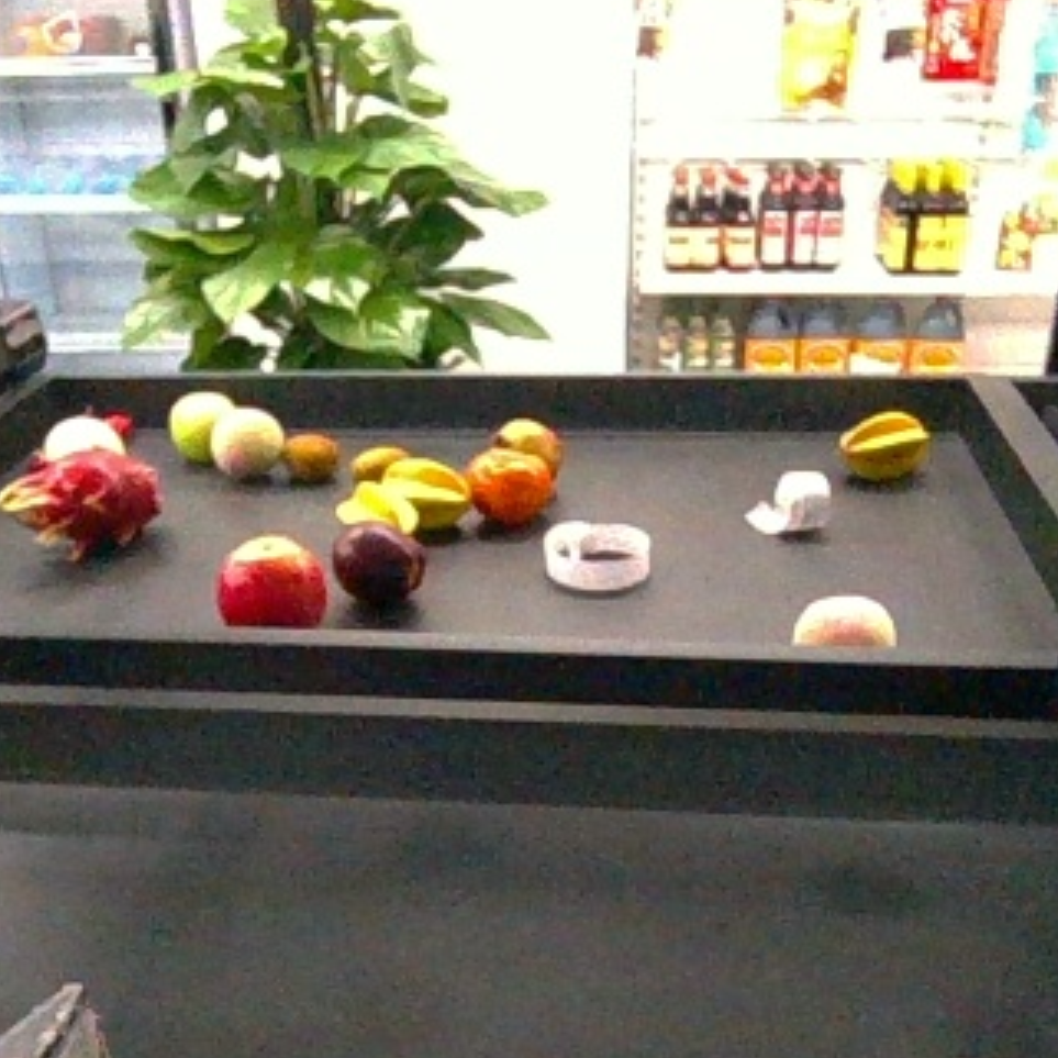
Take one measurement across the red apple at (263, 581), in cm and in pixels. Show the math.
True span ≈ 8.8 cm
Edge pixels: (219, 581), (324, 581)
Span in the image = 324 − 219 = 105 px
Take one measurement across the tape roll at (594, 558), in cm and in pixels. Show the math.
True span ≈ 9.1 cm
Edge pixels: (548, 557), (647, 557)
Span in the image = 647 − 548 = 99 px
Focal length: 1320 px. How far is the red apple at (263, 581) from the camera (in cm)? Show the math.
Distance = focal length × true span ÷ span in the image = 1320 × 8.8 ÷ 105 = 110.6 cm
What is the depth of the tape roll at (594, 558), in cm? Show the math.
Distance = focal length × true span ÷ span in the image = 1320 × 9.1 ÷ 99 = 121.3 cm
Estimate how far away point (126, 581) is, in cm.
123.1
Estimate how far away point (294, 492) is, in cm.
141.6
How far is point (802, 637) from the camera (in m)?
1.043
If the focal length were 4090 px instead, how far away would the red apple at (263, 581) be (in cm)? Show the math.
Distance = focal length × true span ÷ span in the image = 4090 × 8.8 ÷ 105 = 342.8 cm
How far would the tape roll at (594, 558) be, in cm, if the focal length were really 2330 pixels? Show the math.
Distance = focal length × true span ÷ span in the image = 2330 × 9.1 ÷ 99 = 214.2 cm
